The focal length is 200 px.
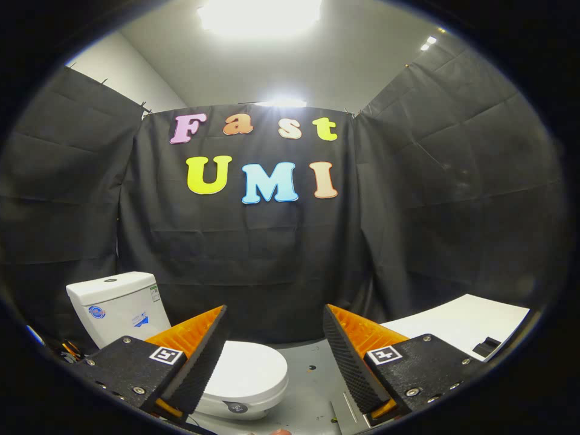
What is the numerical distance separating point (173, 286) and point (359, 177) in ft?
4.777

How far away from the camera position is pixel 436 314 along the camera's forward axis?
0.419m

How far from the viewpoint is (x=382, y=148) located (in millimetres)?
1113

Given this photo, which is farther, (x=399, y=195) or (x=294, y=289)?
(x=294, y=289)

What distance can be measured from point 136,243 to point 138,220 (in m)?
0.169

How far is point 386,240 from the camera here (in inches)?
39.36

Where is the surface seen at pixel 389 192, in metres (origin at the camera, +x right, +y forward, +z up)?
(0.575, 1.039, 0.171)

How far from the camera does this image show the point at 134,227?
97.4 centimetres

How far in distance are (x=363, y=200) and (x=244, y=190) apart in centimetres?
75.3

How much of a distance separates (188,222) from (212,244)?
8.84 inches

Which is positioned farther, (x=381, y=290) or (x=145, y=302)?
(x=381, y=290)

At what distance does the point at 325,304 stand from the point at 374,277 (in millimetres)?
362

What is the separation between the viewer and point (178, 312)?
955mm

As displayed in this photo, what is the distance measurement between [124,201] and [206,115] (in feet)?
3.344

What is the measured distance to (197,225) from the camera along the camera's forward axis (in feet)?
3.637

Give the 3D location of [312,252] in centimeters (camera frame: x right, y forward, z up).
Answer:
(13.5, 118.0, -24.5)

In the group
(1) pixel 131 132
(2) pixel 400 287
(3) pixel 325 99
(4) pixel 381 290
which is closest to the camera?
(2) pixel 400 287

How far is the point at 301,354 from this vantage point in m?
0.865

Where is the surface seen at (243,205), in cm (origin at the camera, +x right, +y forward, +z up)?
(-28.7, 119.3, 8.5)

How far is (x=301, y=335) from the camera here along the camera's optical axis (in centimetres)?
104.3

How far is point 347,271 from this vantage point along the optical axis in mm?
1171

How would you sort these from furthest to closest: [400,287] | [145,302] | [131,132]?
[131,132] > [400,287] > [145,302]

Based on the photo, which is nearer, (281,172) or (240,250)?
(240,250)
